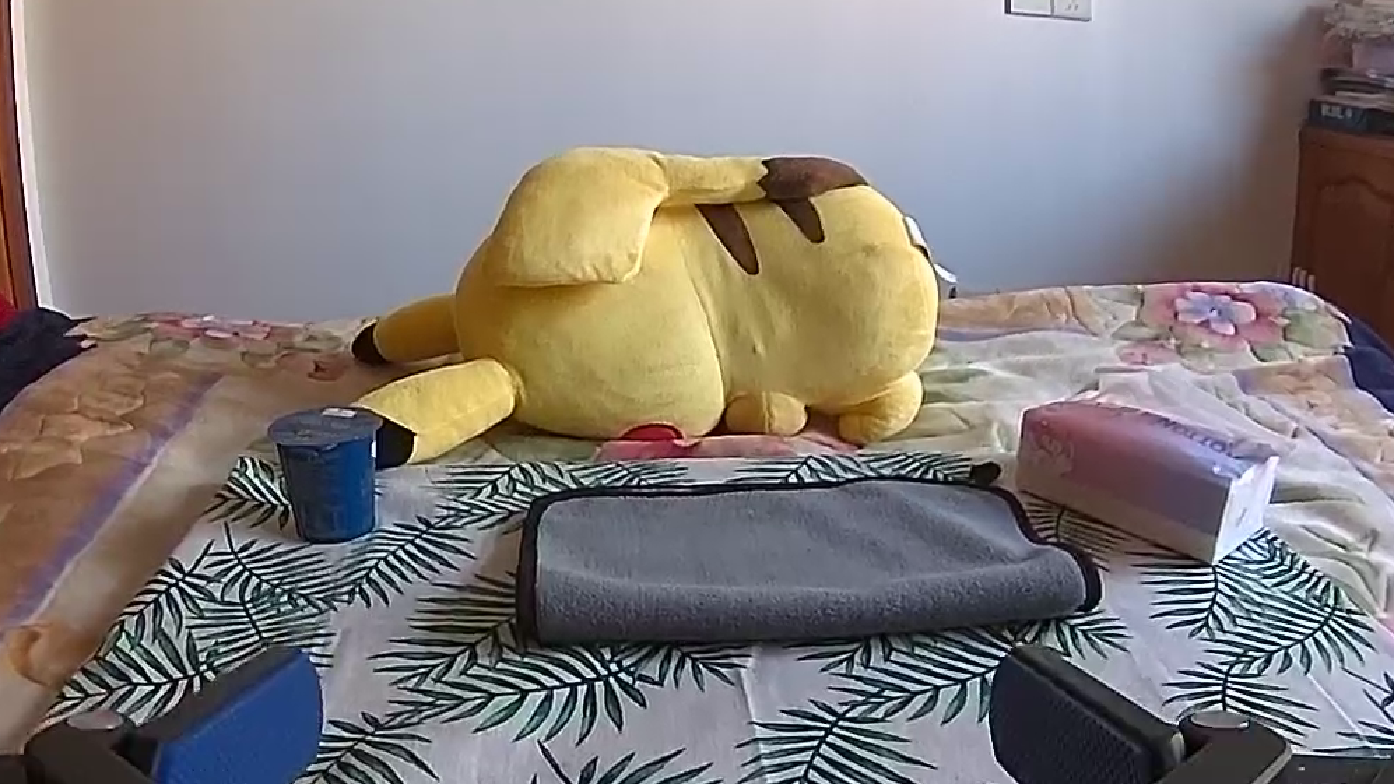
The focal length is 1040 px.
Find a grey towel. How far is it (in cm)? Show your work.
Location: (801, 566)
Edge pixels: (515, 573), (1080, 552)
Size in the image = √((1080 - 515)² + (573 - 552)²) = 565 px
Real size ≈ 28.0 cm
Depth = focal length · real size / size in the image = 1040 · 28.0 / 565 = 51.5 cm
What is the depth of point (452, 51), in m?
1.652
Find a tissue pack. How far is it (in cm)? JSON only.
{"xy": [1144, 475], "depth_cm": 56.8}
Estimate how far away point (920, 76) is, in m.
1.689
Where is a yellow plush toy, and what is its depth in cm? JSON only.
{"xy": [697, 313], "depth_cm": 77.4}
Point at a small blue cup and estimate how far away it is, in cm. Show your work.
Location: (329, 475)
Edge pixels: (324, 410), (324, 544)
Size in the image = 544 - 410 = 134 px
Real size ≈ 7.7 cm
Depth = focal length · real size / size in the image = 1040 · 7.7 / 134 = 59.8 cm
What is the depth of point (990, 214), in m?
1.770
